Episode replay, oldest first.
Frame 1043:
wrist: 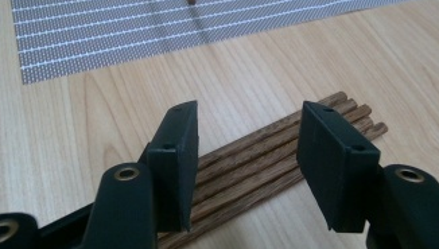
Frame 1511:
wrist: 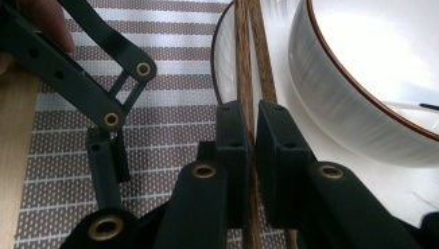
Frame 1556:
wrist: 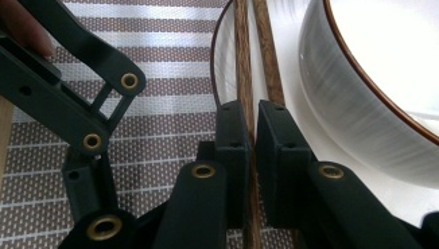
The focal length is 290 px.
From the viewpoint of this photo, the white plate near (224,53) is 13.6 centimeters away.
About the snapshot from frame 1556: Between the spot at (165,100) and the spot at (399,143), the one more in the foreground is the spot at (399,143).
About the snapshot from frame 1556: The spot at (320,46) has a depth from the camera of 10.5 centimeters.
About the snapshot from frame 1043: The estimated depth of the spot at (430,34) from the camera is 23.8 centimeters.
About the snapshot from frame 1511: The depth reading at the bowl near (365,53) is 16.9 centimeters.
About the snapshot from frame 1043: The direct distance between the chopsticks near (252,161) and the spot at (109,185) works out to 9.8 centimeters.
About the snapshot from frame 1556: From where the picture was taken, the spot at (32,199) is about 12.2 centimeters away.
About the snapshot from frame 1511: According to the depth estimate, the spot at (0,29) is 9.0 centimeters from the camera.
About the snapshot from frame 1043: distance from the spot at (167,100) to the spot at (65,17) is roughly 9.3 centimeters
